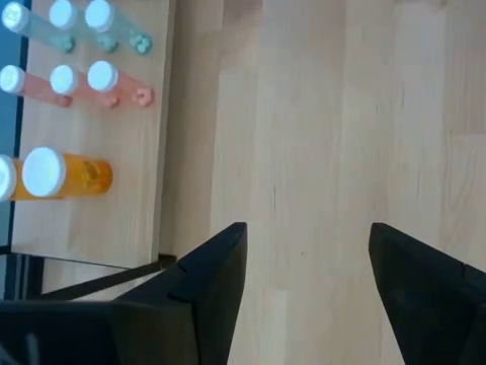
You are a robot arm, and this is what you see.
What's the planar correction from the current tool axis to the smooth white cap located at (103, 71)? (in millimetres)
left 163 / up 52
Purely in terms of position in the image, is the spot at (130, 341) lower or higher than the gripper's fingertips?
lower
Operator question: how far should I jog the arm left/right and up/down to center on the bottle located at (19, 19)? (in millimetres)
left 265 / up 100
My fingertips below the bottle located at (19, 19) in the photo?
yes
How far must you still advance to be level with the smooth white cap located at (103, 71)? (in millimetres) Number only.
204
